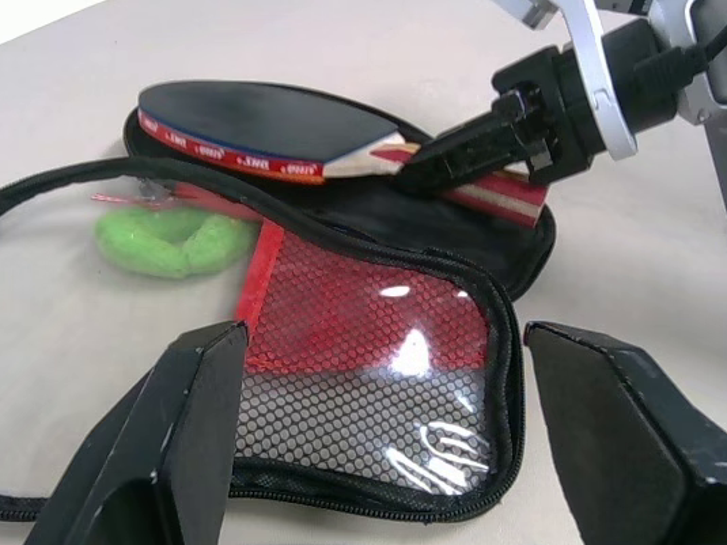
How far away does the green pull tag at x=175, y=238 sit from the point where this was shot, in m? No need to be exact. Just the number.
0.27
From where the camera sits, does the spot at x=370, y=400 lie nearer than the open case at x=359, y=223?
yes
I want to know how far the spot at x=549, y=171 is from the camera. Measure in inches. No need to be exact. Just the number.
10
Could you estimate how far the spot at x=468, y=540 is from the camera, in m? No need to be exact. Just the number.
0.18
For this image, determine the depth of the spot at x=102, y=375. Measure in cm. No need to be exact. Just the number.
22
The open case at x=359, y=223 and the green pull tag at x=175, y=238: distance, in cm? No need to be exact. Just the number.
9
